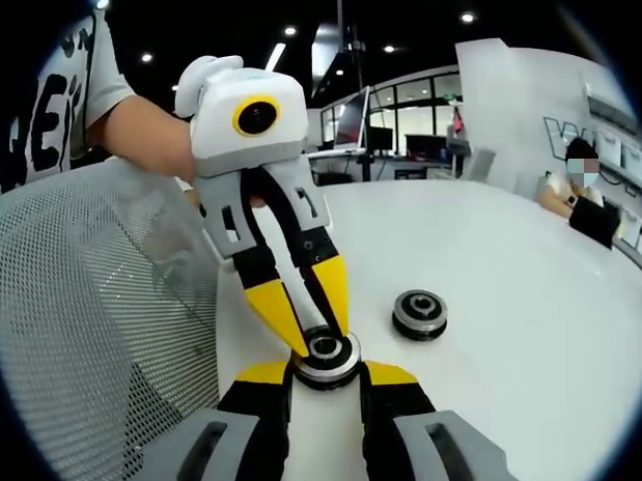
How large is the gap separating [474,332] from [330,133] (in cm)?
504.5

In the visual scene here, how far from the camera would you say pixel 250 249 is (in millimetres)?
119

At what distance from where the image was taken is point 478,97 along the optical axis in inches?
60.86

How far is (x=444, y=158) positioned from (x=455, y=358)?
8.383 ft

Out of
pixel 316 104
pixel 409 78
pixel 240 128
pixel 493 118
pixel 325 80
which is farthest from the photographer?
pixel 316 104

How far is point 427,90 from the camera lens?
2.602 meters

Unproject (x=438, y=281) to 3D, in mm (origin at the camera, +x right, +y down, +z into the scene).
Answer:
(121, 41, 200)

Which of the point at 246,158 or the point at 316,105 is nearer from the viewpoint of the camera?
the point at 246,158

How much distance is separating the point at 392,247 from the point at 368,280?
8.7 centimetres

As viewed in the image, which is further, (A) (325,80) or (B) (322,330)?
(A) (325,80)

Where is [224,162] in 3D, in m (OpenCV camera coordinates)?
(-0.051, -0.042, 0.104)

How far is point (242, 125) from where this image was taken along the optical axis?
92mm

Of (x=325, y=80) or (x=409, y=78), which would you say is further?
(x=409, y=78)

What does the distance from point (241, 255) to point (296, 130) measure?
75mm

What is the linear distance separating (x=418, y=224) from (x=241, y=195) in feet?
1.033

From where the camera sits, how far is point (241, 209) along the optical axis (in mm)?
120

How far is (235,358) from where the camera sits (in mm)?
129

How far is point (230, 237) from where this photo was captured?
12.0 centimetres

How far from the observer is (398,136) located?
3484 mm

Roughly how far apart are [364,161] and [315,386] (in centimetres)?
82.0

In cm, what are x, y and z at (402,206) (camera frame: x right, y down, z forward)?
(17.9, -7.6, 45.5)

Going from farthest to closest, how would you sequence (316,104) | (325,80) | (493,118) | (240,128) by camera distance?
(316,104)
(493,118)
(325,80)
(240,128)

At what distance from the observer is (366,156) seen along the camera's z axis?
786mm
